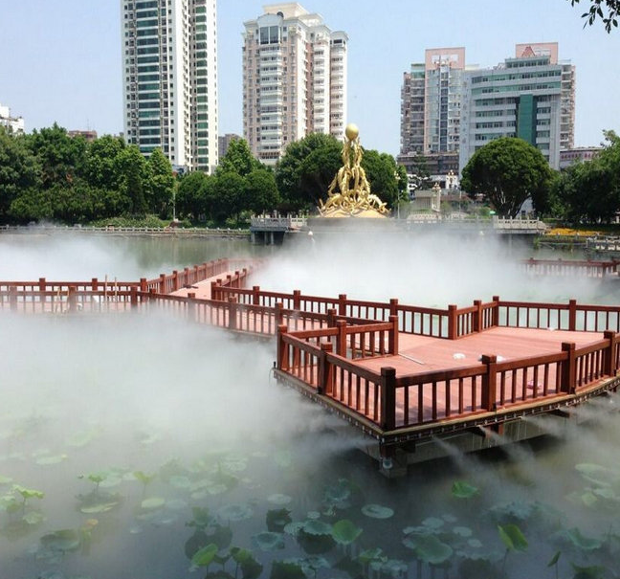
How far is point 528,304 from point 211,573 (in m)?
8.29

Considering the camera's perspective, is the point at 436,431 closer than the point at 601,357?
Yes

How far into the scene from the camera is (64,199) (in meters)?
70.2

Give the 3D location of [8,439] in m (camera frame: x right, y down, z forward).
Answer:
(-3.88, 1.93, 8.77)

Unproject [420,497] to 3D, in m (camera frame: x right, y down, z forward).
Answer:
(1.17, 2.19, 7.19)

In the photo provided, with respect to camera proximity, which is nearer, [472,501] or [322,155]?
[472,501]

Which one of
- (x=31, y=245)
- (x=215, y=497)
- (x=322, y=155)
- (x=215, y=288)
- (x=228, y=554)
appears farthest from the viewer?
(x=322, y=155)

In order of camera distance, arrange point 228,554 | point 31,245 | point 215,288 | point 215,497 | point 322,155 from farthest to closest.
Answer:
1. point 322,155
2. point 31,245
3. point 215,288
4. point 215,497
5. point 228,554

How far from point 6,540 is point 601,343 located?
702 centimetres

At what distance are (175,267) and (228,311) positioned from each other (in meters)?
25.7

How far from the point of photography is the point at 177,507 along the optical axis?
22.3ft

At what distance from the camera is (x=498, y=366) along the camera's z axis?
24.1 feet

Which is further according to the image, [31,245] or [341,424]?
[31,245]

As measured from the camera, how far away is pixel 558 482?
24.9ft

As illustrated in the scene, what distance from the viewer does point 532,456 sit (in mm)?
8135

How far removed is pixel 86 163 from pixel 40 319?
65705 millimetres

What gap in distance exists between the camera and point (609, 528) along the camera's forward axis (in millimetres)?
6511

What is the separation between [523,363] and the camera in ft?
25.0

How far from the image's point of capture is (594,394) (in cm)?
841

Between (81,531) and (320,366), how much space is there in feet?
10.5

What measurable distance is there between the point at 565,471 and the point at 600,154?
61261 millimetres

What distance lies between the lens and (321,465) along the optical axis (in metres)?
7.94

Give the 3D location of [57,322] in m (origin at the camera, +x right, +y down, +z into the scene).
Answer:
(-5.39, 0.69, 14.58)
